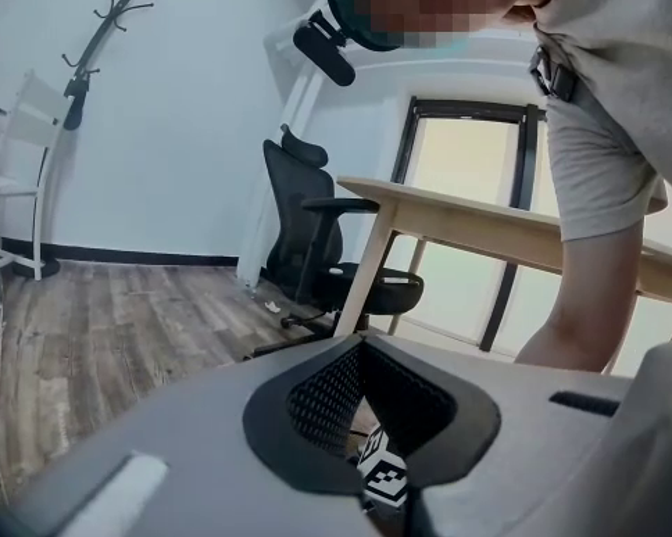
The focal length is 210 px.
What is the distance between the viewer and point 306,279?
635mm

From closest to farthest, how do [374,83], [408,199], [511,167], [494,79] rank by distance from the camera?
[408,199], [494,79], [511,167], [374,83]

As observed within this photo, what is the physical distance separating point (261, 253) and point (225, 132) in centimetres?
98.6

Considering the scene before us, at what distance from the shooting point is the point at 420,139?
1.332 metres

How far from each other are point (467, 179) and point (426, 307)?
945mm

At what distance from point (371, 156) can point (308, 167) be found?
1.474 ft

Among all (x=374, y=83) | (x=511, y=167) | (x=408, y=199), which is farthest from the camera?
(x=374, y=83)

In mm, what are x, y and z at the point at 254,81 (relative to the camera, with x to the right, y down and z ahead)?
(-729, -1491, 1291)

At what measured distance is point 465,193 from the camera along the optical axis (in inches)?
47.41

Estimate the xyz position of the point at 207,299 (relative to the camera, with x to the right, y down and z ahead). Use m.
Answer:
(-0.766, 0.198, 1.201)

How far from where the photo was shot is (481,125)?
1071 millimetres

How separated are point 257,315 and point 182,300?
43.2 cm

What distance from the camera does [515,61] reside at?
62.8 cm

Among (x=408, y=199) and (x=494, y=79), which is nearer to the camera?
(x=408, y=199)

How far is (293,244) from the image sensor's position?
873 millimetres

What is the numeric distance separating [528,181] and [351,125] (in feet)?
4.132

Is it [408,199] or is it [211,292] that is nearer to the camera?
[408,199]

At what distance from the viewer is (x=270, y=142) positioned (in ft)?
2.695

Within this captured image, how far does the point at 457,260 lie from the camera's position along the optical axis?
125.8 cm

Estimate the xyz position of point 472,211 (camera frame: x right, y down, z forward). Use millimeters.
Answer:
(272, -108, 355)

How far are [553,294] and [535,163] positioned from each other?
0.858 m

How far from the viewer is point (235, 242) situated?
1.819 meters

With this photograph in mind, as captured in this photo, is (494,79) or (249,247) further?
(249,247)
